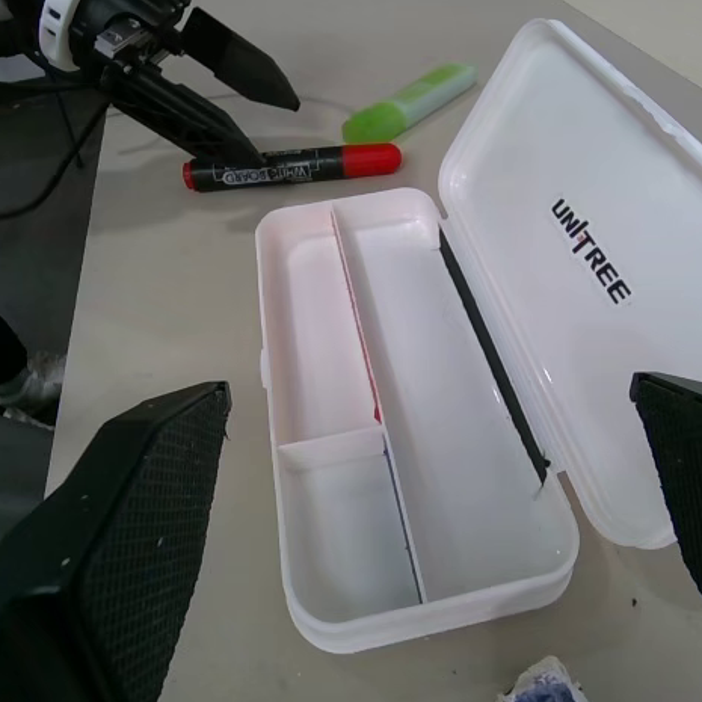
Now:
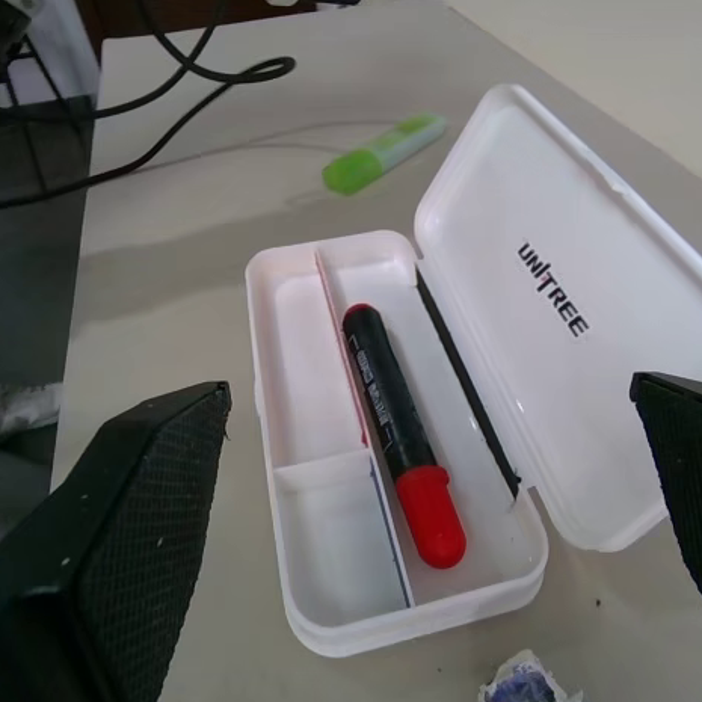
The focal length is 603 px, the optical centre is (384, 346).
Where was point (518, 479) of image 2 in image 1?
[547, 462]
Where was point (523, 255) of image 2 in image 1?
[557, 213]
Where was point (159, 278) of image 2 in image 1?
[168, 242]
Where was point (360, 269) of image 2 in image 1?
[379, 230]
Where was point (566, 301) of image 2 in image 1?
[606, 263]
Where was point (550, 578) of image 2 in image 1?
[580, 573]
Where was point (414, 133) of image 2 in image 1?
[441, 84]
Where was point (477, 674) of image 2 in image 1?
[496, 678]
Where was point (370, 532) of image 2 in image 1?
[382, 516]
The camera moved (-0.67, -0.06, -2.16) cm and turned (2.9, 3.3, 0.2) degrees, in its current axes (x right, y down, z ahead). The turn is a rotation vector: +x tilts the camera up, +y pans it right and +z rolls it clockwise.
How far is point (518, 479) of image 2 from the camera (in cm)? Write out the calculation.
In image 1: (547, 462)
Lens distortion: small
Corrected for the turn = (547, 462) rotated by (-2.9, -3.3, -0.2) degrees = (512, 492)
Parallax in y = 492 - 479 = 13 px
Pixels from centre = 492 - 346 = 146 px
Depth = (focal length * move down - pixels from centre * move ahead) / parallax = (603 * (-0.06) - 146 * (-2.16)) / 13 = (-36.18 - (-315.36)) / 13 = 279.18 / 13 = 21.5 cm
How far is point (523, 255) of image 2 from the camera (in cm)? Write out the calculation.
In image 1: (557, 213)
Lens distortion: small
Corrected for the turn = (557, 213) rotated by (-2.9, -3.3, -0.2) degrees = (518, 246)
Parallax in y = 246 - 255 = -9 px, too small to triangulate
Estimated depth ~ 23.9 cm
